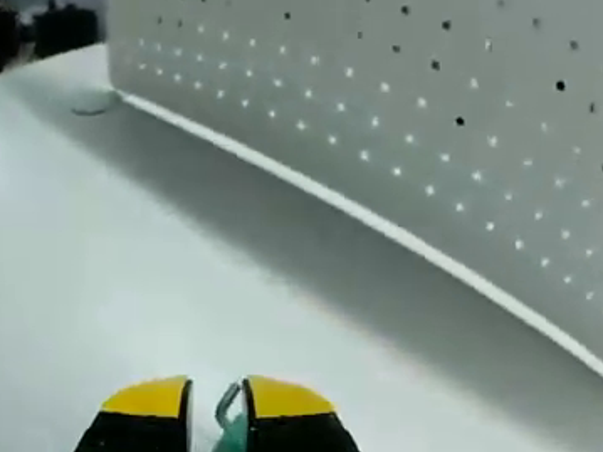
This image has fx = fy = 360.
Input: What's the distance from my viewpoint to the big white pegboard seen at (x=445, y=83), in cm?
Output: approx. 19.0cm
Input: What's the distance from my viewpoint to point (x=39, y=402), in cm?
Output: approx. 11.6cm
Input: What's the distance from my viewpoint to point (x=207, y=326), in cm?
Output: approx. 17.6cm
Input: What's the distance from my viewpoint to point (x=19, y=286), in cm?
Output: approx. 15.4cm
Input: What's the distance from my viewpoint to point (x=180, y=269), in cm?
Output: approx. 19.8cm
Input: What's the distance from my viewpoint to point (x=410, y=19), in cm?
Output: approx. 17.8cm
